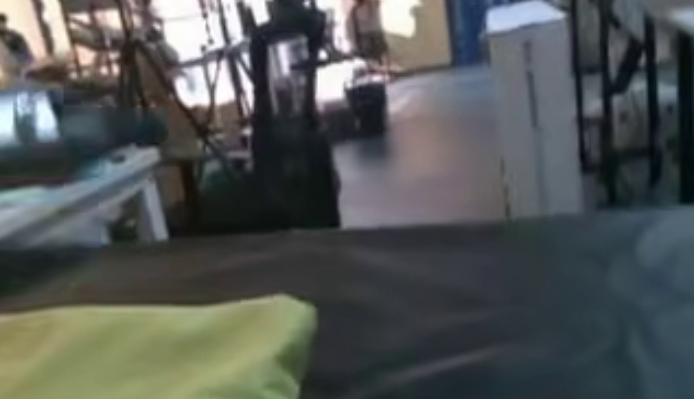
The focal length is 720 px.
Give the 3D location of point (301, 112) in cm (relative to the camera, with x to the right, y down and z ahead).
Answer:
(-13.8, -24.5, 211.9)

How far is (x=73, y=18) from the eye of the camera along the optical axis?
16.431 feet

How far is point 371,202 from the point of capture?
11.764ft

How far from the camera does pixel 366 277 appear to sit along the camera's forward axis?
52.6cm

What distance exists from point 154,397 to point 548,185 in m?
0.97

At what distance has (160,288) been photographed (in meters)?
0.58

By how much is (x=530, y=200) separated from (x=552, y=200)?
34mm

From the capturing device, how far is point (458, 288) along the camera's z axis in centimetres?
48.2

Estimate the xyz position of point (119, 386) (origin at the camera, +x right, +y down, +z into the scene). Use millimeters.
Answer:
(-115, 94, 346)

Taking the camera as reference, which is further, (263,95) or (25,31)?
(25,31)

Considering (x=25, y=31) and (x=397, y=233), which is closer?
(x=397, y=233)

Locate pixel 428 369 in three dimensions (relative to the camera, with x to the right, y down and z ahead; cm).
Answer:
(4.3, 9.2, 38.8)

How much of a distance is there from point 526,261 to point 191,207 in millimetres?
1619

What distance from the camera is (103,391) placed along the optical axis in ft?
1.14

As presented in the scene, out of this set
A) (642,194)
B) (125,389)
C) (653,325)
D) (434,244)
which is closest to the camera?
(125,389)

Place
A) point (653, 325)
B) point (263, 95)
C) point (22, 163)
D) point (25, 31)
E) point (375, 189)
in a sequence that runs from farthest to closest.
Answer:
point (25, 31) → point (375, 189) → point (263, 95) → point (653, 325) → point (22, 163)

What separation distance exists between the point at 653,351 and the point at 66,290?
0.47 metres

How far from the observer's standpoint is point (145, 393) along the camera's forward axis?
33.7 cm

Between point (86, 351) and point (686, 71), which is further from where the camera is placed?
point (686, 71)

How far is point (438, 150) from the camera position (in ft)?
14.23

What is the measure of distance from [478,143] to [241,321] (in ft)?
13.33

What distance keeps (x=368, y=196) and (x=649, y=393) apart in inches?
131.40

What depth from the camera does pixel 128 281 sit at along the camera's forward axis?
615mm
